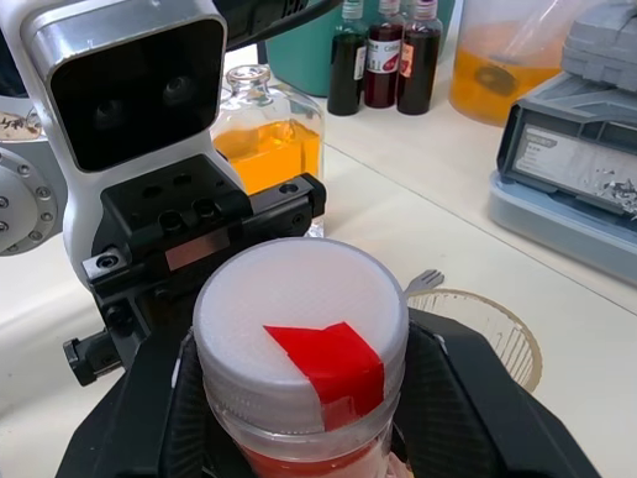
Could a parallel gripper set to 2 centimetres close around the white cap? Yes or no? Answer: no
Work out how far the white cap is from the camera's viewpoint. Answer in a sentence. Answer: The white cap sits 7.8 centimetres from the camera.
